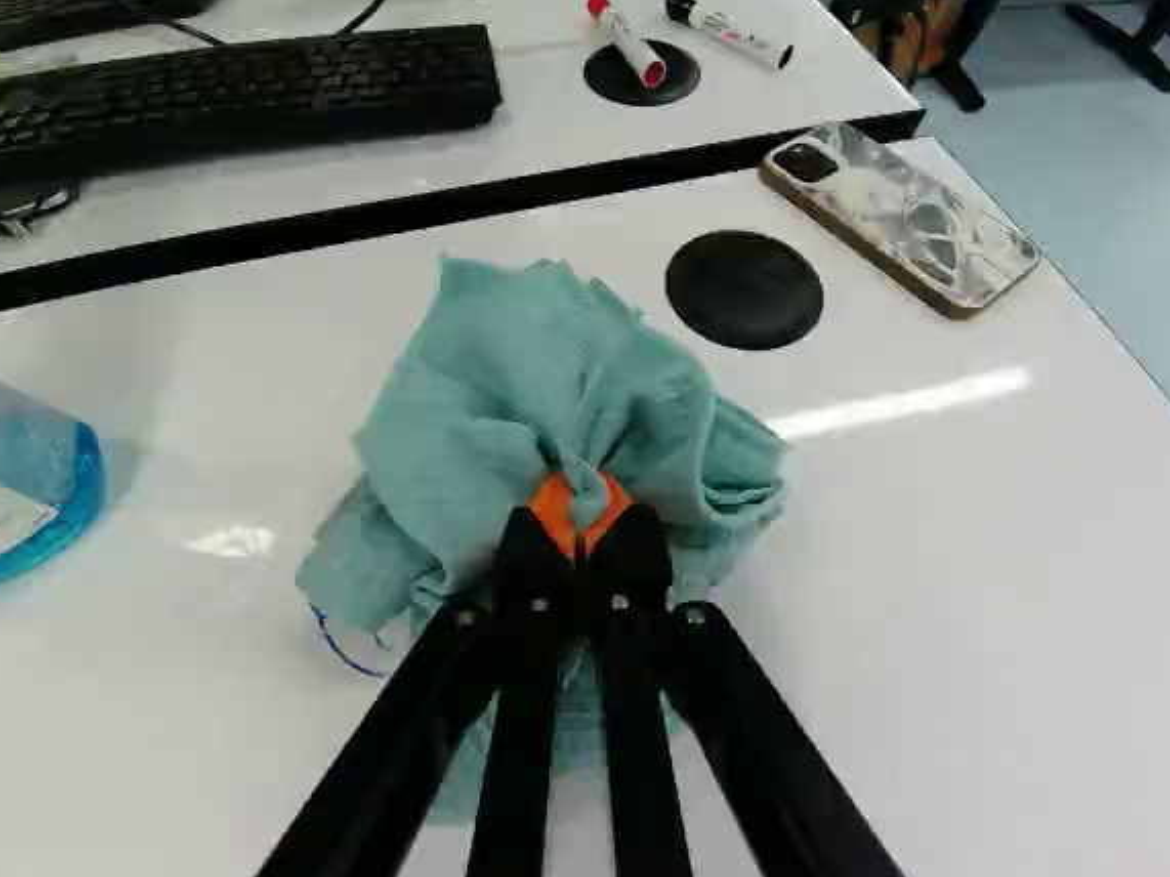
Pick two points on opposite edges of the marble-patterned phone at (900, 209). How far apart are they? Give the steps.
True size ≈ 16.0 cm
Edges: (801, 135), (1008, 290)
Size in the image = √((1008 - 801)² + (290 - 135)²) = 259 px
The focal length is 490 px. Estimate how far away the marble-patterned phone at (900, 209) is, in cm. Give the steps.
Distance from the camera = focal length × true size / size in the image = 490 × 16.0 / 259 = 30.3 cm
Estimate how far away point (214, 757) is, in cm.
18.0
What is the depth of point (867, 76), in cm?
37.7
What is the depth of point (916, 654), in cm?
19.4
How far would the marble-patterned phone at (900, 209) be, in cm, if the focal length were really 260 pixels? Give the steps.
Distance from the camera = focal length × true size / size in the image = 260 × 16.0 / 259 = 16.1 cm
